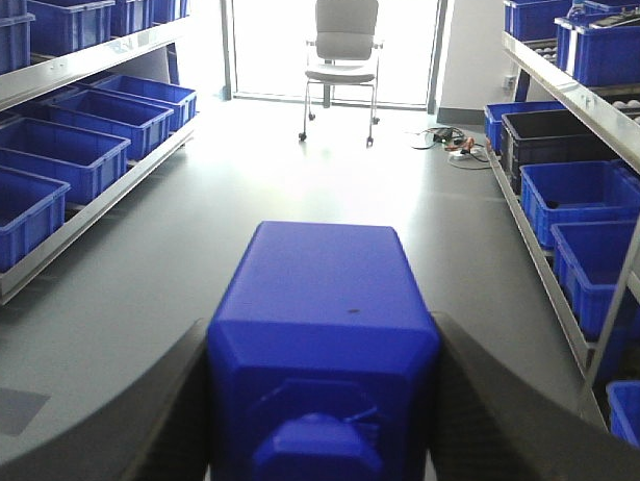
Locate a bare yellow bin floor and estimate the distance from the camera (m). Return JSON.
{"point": null, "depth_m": null}
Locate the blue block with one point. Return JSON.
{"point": [325, 296]}
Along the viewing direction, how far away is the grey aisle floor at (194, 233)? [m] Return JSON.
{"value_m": 2.26}
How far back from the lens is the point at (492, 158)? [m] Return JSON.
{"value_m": 2.62}
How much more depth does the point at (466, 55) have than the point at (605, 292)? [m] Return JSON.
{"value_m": 2.41}
